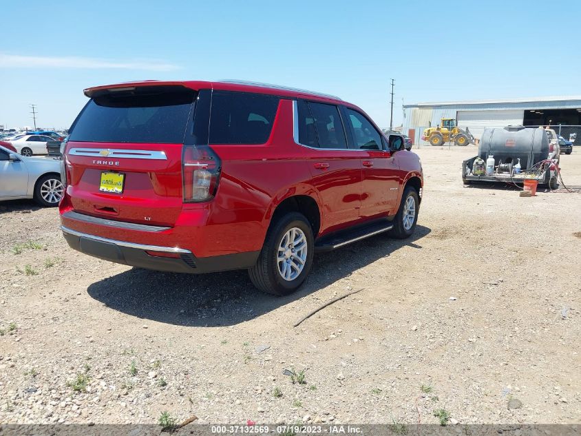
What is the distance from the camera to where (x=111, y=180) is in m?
4.02

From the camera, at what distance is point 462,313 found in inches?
171

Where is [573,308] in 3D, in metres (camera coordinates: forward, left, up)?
(4.46, -2.70, -0.86)

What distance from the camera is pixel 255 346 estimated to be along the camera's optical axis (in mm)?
3678

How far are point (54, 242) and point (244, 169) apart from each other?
4.18 metres

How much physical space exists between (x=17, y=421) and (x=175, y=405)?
90 cm

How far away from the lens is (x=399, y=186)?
6.67 m

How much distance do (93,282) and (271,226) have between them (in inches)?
85.8

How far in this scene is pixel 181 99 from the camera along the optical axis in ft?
12.8

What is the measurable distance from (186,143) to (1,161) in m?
7.20

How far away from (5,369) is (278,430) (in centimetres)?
202

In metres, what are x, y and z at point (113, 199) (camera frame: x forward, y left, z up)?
(4.01, 1.52, 0.16)

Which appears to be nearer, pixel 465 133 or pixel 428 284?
pixel 428 284

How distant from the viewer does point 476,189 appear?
13.3m

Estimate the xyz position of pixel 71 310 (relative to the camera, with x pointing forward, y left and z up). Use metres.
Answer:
(4.31, 2.03, -0.85)

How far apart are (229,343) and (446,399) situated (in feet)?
5.45

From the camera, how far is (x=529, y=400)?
9.80 ft

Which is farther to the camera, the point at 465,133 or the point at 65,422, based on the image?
the point at 465,133

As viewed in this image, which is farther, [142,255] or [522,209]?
[522,209]

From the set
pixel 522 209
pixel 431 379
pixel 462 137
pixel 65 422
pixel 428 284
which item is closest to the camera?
pixel 65 422

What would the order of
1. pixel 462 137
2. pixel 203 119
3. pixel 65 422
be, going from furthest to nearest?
pixel 462 137 > pixel 203 119 > pixel 65 422

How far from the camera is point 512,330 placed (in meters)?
3.99

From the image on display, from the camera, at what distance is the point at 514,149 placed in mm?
13630
